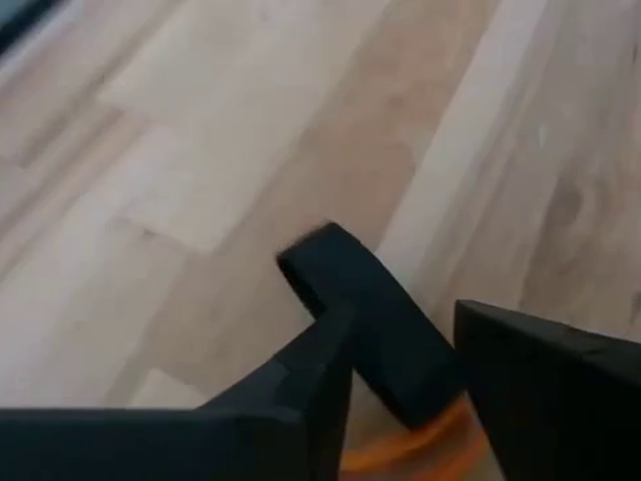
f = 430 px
Compute the depth of pixel (x=564, y=357) in camera coordinates.

Roughly 2.4 inches

Can you tell me whether pixel (x=489, y=348) or pixel (x=626, y=83) is closer to the camera?

Pixel (x=489, y=348)

How far into the scene is pixel (x=4, y=178), counting from the camera?

Roughly 6.6 inches

What is the depth value of pixel (x=453, y=428)?

Roughly 4.1 inches

From the camera, how far is pixel (x=405, y=405)?

Roughly 4.0 inches

How far away from the viewer does pixel (x=55, y=299) sit?

Roughly 5.6 inches

